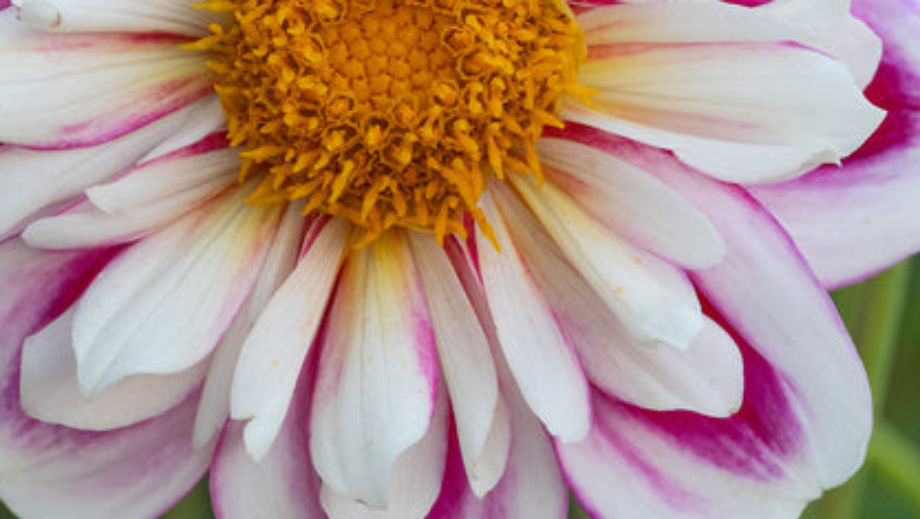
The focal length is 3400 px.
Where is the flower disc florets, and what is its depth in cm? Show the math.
Pixel: (387, 56)
Edge pixels: (206, 43), (576, 65)
Size in pixels = sqrt((576 - 206)^2 + (65 - 43)^2) = 371 px
Real size ≈ 3.2 cm
Depth = focal length * real size / size in pixels = 3400 * 3.2 / 371 = 29.3 cm
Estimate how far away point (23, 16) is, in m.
0.281
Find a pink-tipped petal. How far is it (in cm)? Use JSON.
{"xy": [762, 433], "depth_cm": 28.3}
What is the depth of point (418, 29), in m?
0.292
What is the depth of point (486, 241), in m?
0.290
